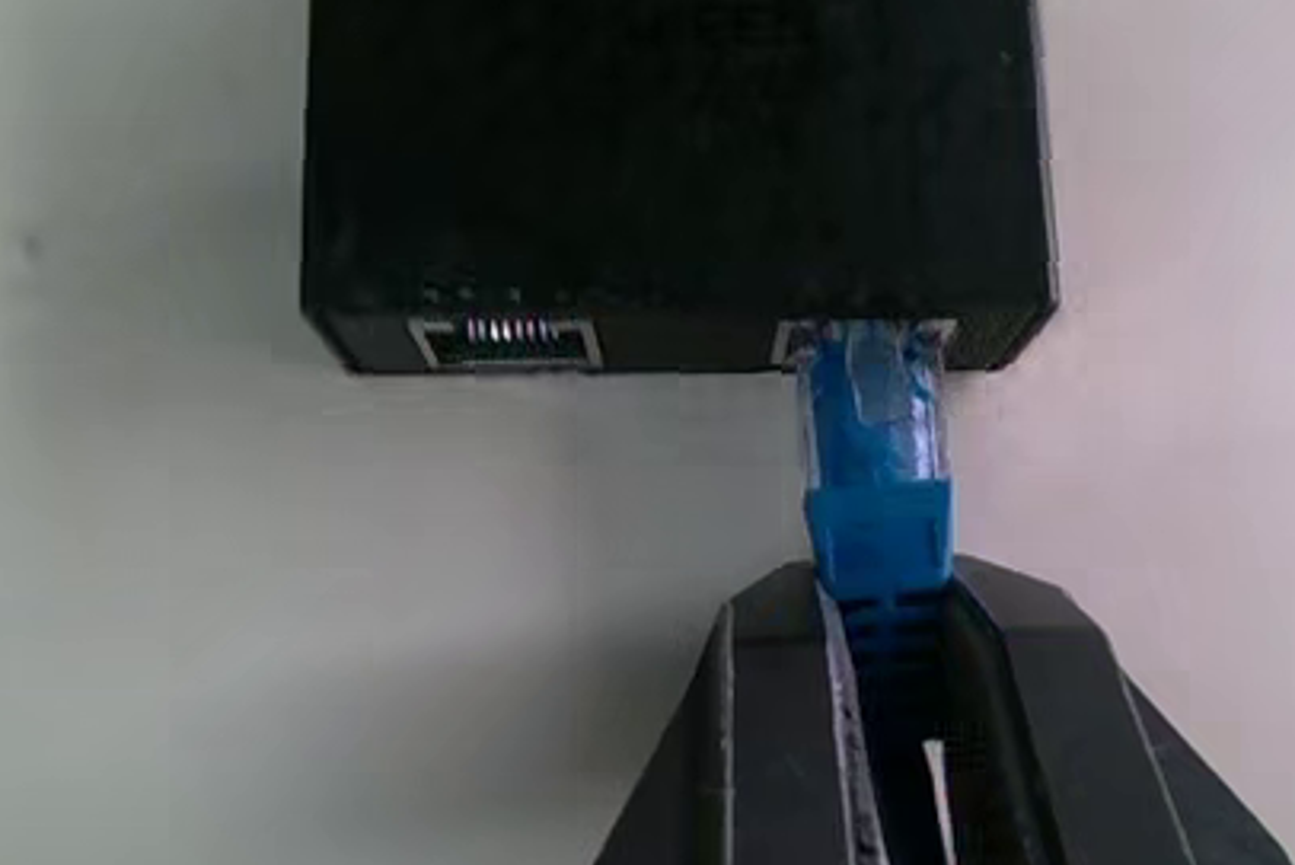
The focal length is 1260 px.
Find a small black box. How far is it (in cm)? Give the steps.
Position in the image: (671, 78)
Edges: (312, 61), (1039, 76)
Span in the image = sqrt((1039 - 312)**2 + (76 - 61)**2) = 727 px
Actual span ~ 5.5 cm
Distance = focal length * actual span / span in the image = 1260 * 5.5 / 727 = 9.5 cm
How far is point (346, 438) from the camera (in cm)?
10.7
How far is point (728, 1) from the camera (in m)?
0.095
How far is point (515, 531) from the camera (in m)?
0.108
